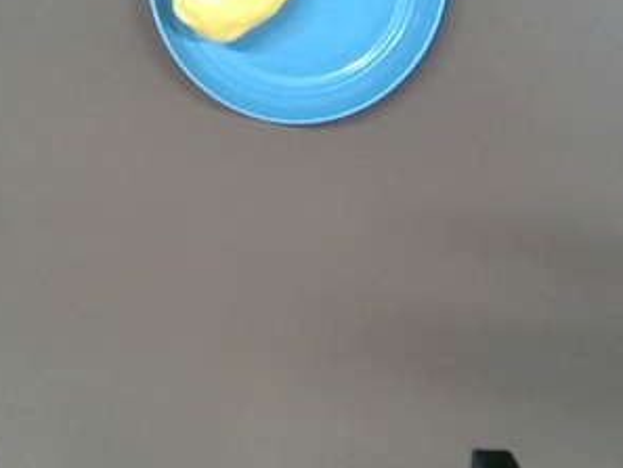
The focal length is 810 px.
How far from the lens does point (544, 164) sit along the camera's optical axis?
58.3 cm

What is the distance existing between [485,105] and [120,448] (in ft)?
1.269

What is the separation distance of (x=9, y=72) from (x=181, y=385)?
268mm

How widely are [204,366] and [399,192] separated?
0.660 feet

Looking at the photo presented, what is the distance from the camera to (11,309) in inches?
24.38

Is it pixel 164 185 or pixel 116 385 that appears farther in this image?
pixel 116 385

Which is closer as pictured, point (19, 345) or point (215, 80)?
point (215, 80)

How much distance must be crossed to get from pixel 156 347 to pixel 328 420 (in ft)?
0.476

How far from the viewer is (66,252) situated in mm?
605

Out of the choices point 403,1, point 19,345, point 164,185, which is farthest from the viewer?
point 19,345

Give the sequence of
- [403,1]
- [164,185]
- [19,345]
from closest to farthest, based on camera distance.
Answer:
[403,1] → [164,185] → [19,345]

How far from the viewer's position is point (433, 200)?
1.939 feet

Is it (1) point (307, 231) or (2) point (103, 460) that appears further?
(2) point (103, 460)

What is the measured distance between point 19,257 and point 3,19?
0.575 ft

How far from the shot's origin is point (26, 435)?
2.138 feet

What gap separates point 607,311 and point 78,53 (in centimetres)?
43.0

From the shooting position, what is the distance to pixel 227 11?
0.503 metres

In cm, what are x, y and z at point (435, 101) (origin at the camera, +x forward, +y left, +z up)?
(56.9, -8.7, 9.4)

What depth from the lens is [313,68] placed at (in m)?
0.555

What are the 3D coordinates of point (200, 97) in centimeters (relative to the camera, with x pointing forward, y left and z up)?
(56.9, 7.9, 9.7)

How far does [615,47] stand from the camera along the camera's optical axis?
1.828ft

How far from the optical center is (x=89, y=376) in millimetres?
636

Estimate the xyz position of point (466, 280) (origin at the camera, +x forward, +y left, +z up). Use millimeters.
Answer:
(609, -115, -33)
